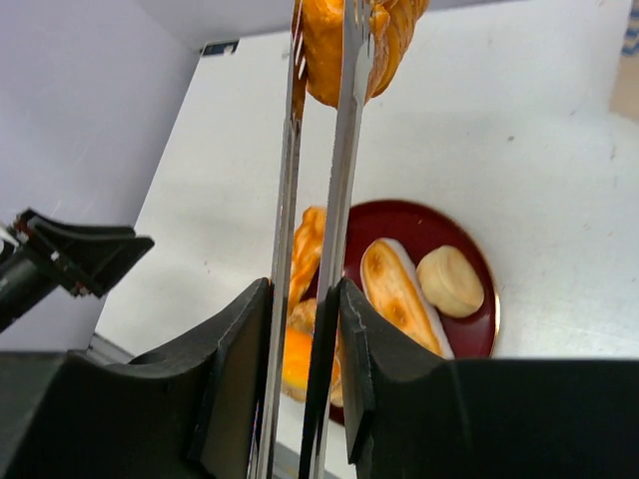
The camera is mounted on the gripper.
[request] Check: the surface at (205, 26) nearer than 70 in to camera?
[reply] Yes.
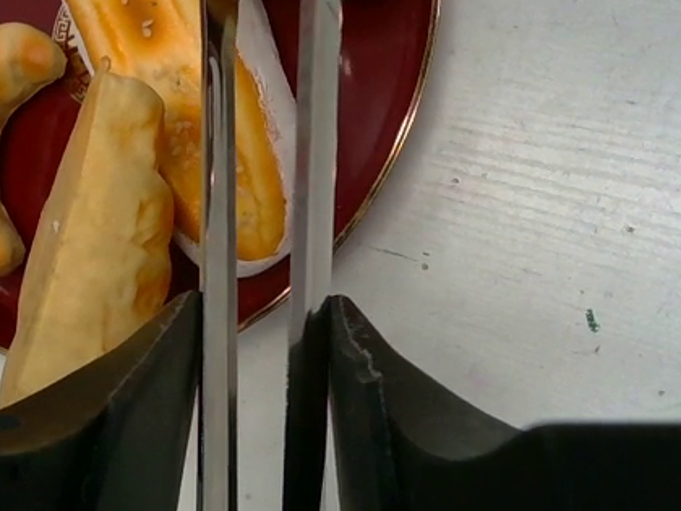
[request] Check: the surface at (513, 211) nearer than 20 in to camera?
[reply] Yes.
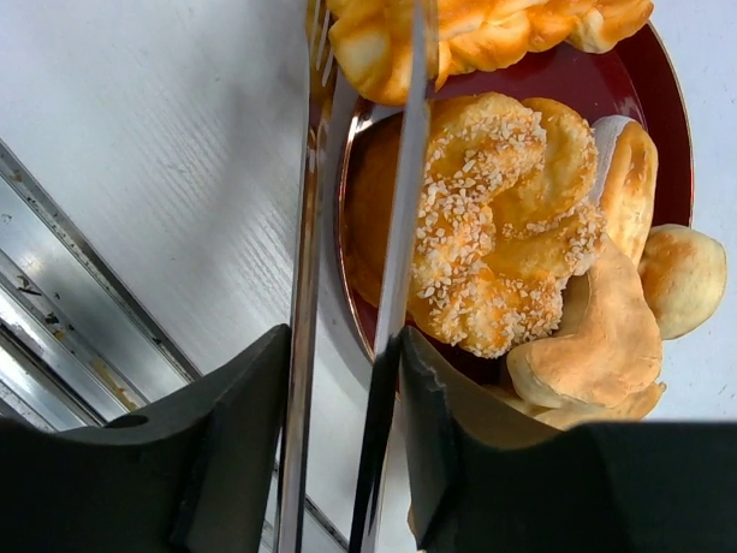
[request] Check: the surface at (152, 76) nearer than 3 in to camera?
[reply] No.
